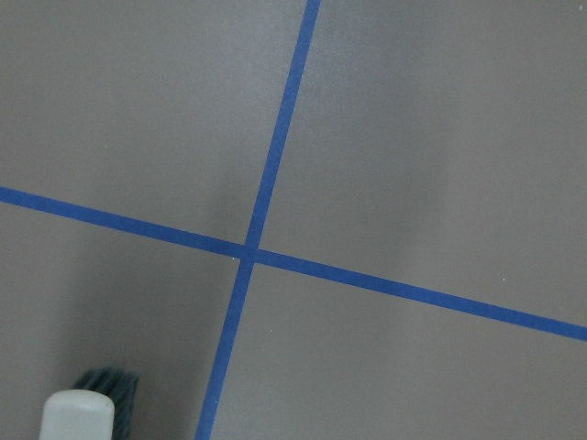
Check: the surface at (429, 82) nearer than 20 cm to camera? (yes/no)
no
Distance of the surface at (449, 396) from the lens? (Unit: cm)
roughly 30.5 cm
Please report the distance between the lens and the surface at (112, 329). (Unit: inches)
roughly 11.4 in
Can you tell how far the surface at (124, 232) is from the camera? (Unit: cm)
roughly 29.7 cm
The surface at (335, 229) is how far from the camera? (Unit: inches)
roughly 12.2 in
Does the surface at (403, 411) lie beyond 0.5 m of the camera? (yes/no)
no
